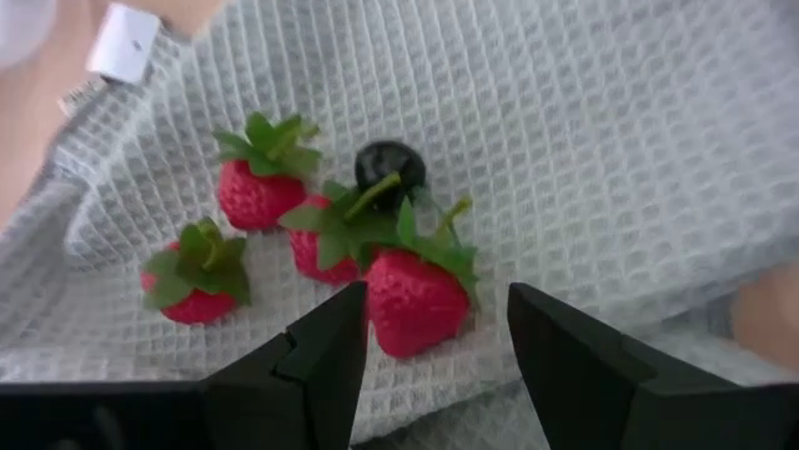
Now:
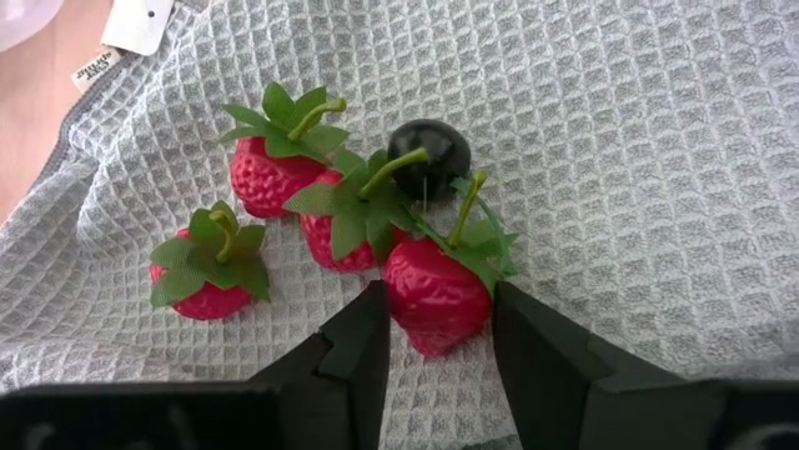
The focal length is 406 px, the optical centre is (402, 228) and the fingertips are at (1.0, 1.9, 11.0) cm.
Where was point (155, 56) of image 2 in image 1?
[140, 83]
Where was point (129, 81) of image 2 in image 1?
[115, 107]
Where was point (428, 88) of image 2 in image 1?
[390, 111]
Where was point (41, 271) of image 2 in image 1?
[30, 286]
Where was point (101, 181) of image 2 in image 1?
[92, 200]
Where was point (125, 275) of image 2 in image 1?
[111, 287]
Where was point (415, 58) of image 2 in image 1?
[378, 85]
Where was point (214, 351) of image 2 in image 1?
[197, 355]
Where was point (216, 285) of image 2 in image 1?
[204, 291]
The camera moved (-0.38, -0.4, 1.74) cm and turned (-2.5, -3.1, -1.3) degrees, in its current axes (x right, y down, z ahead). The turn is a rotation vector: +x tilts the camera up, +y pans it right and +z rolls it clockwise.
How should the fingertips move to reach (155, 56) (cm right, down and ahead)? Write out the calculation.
Same point in image 1: (140, 83)
Lens distortion: small
Corrected for the turn = (140, 83) rotated by (2.5, 3.1, 1.3) degrees = (170, 62)
Parallax in x = 170 - 155 = 15 px
Pixels from centre = 170 - 402 = -232 px
Depth = (focal length × move right - pixels from centre × move ahead) / parallax = (406 × (-0.38) - (-232) × 1.74) / 15 = (-154.28 - (-403.68)) / 15 = 249.4 / 15 = 16.6 cm
Right of the camera ≈ -10.2 cm
Down from the camera ≈ -7.2 cm
From the fingertips = (right, down, depth) - fingertips = (-10.2, -7.2, 16.6) - (1.0, 1.9, 11.0) = (-11.2, -9.1, 5.6) cm
Between the fingers? no
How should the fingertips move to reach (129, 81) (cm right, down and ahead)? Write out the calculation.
Same point in image 1: (115, 107)
Lens distortion: small
Corrected for the turn = (115, 107) rotated by (2.5, 3.1, 1.3) degrees = (146, 86)
Parallax in x = 146 - 129 = 17 px
Pixels from centre = 146 - 402 = -256 px
Depth = (focal length × move right - pixels from centre × move ahead) / parallax = (406 × (-0.38) - (-256) × 1.74) / 17 = (-154.28 - (-445.44)) / 17 = 291.16 / 17 = 17.1 cm
Right of the camera ≈ -11.7 cm
Down from the camera ≈ -6.3 cm
From the fingertips = (right, down, depth) - fingertips = (-11.7, -6.3, 17.1) - (1.0, 1.9, 11.0) = (-12.7, -8.2, 6.1) cm
Between the fingers? no
